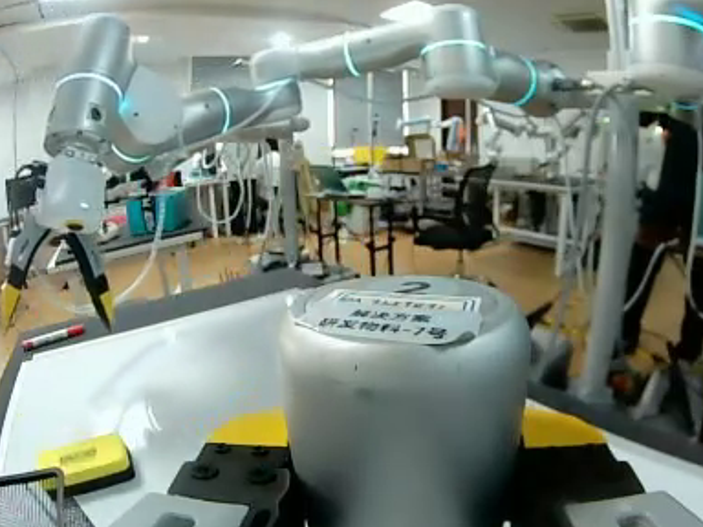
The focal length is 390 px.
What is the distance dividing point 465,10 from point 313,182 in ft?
7.272

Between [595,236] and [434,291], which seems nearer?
[434,291]

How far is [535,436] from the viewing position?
8.2 cm

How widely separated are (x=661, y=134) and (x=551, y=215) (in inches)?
114.05

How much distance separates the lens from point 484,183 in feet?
7.817

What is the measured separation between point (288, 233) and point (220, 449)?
2363mm

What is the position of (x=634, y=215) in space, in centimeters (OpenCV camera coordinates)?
(72.6, -12.1, 80.5)

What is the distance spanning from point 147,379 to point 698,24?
2.867 feet

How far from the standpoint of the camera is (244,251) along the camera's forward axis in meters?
3.907

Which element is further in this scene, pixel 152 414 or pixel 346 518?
pixel 152 414

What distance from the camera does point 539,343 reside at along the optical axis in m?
1.195

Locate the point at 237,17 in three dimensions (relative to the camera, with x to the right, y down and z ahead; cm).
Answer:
(-135.1, -260.6, 346.6)

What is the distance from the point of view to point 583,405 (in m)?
0.351

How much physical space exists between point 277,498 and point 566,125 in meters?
3.643

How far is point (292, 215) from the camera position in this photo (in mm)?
2395

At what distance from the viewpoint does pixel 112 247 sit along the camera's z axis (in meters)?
1.329

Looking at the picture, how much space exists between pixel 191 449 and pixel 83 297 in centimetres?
166.8

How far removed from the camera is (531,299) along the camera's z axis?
2.441 metres

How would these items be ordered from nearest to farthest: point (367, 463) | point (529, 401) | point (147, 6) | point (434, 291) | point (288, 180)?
point (367, 463)
point (434, 291)
point (529, 401)
point (288, 180)
point (147, 6)

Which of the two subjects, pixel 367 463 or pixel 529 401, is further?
pixel 529 401

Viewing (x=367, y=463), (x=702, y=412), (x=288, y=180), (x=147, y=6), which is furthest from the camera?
(x=147, y=6)

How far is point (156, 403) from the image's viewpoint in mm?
416

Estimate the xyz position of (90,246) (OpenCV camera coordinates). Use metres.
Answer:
(-0.330, -0.017, 0.406)
